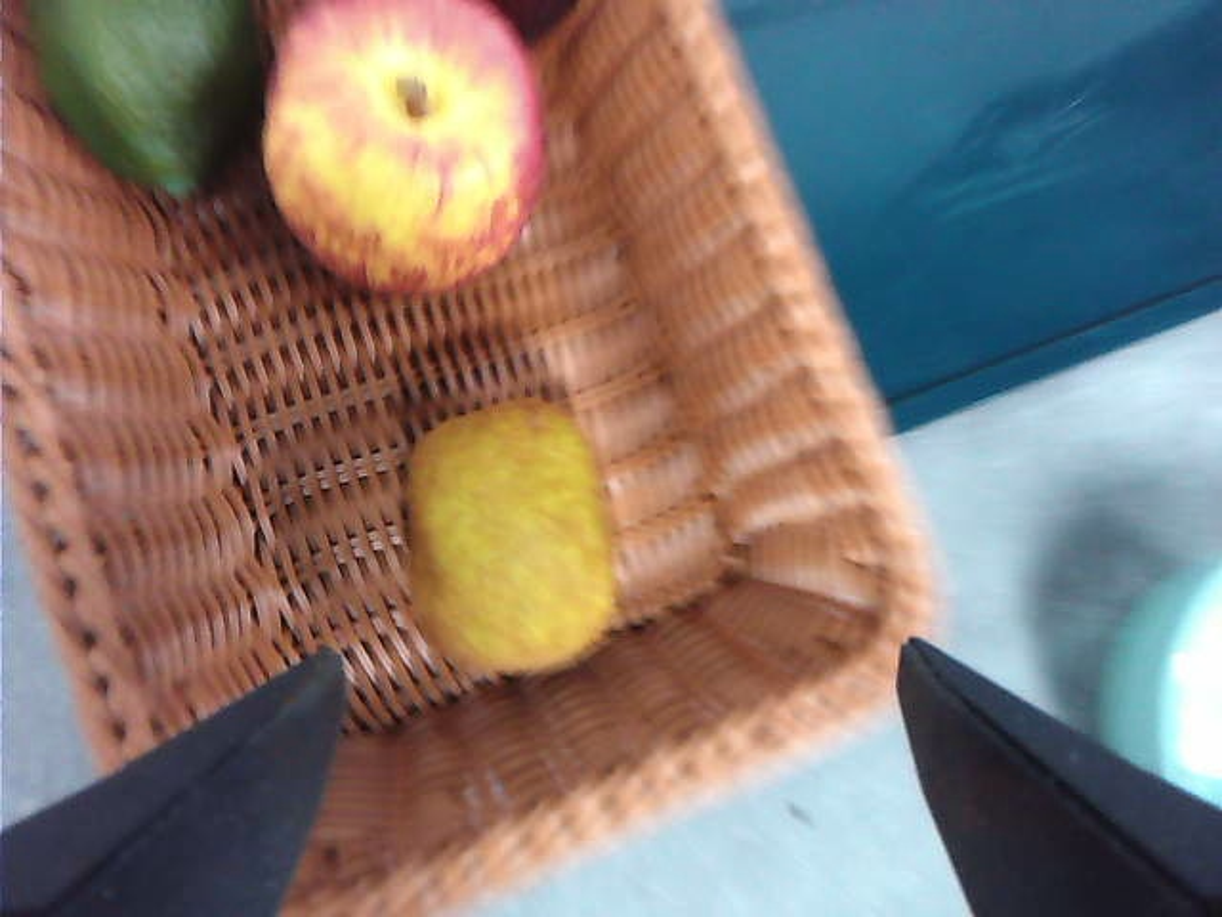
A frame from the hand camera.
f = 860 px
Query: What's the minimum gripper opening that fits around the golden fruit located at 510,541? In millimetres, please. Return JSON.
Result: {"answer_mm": 50}
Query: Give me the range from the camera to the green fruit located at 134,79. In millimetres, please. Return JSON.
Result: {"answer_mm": 213}
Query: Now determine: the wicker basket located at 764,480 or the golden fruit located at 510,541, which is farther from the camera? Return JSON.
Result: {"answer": "wicker basket"}
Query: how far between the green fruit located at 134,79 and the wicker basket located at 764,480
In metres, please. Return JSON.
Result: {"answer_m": 0.192}
